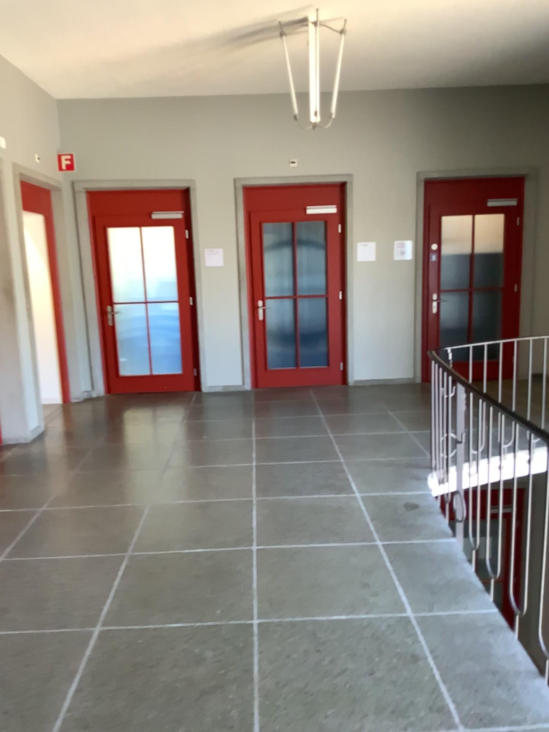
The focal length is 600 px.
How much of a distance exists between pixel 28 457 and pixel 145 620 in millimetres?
2672

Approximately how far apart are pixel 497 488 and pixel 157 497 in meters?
2.24

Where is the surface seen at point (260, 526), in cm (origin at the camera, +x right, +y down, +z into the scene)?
(-8, 100, 357)

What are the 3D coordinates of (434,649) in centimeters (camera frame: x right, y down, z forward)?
(65, 117, 241)

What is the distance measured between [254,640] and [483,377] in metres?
2.88

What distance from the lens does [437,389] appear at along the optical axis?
3605mm

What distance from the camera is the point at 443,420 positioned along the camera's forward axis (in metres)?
3.48

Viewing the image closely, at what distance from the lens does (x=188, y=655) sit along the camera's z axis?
241 centimetres

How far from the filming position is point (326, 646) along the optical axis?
244cm

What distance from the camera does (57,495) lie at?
410 cm

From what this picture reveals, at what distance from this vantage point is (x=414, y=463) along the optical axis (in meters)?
4.49

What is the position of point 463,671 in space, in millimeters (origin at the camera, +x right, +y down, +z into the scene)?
(719, 1189, 2277)

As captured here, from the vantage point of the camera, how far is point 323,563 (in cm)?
311

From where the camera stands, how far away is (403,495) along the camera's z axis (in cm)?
392

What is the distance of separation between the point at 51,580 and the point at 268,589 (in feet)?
3.59

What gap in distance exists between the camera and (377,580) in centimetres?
292

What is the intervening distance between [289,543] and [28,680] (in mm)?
1482
